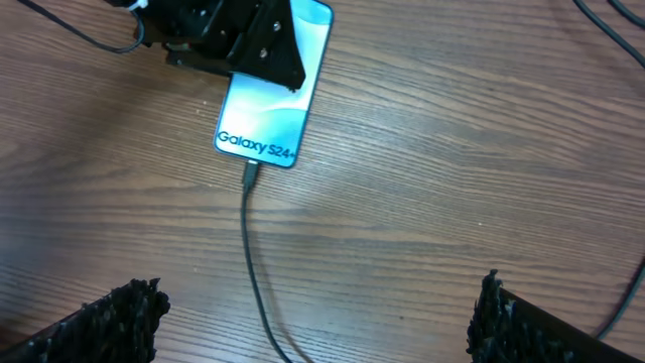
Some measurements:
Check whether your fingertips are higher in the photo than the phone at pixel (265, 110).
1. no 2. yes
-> 1
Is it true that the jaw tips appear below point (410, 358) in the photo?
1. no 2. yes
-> 1
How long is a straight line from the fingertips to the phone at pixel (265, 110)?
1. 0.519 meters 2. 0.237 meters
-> 2
